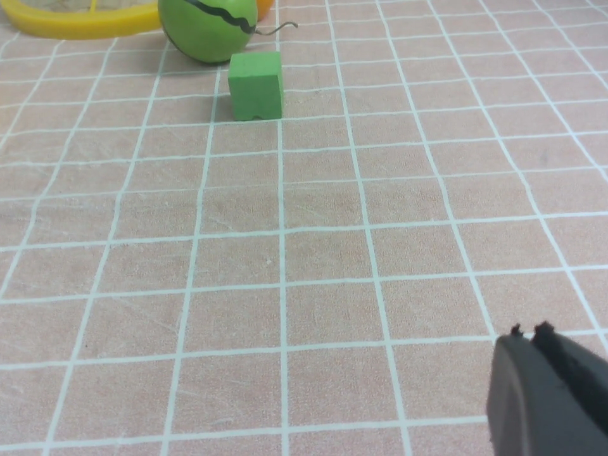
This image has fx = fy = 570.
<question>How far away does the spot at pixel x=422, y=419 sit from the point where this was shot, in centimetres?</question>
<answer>About 23.3 cm</answer>
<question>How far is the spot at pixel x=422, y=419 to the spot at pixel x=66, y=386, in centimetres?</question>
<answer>About 15.4 cm</answer>
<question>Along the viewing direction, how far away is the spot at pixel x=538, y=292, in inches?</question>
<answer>About 11.0 in</answer>
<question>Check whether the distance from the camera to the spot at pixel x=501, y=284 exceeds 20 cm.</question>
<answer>Yes</answer>
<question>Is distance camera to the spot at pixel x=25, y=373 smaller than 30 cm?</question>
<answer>Yes</answer>
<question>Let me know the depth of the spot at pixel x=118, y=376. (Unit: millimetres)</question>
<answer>About 255 mm</answer>
